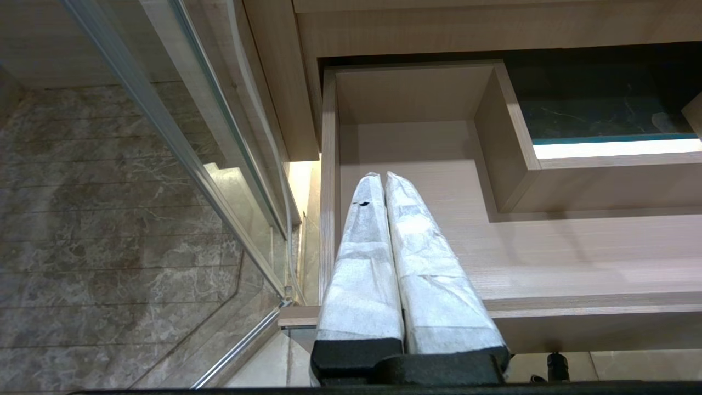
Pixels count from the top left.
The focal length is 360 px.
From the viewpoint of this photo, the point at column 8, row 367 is 61.5 cm away.
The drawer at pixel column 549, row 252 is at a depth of 49.7 cm.
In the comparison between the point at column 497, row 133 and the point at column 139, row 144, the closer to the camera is the point at column 497, row 133.
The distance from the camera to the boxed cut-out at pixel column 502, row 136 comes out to 49.7 cm.
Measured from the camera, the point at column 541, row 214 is 52.3 cm away.
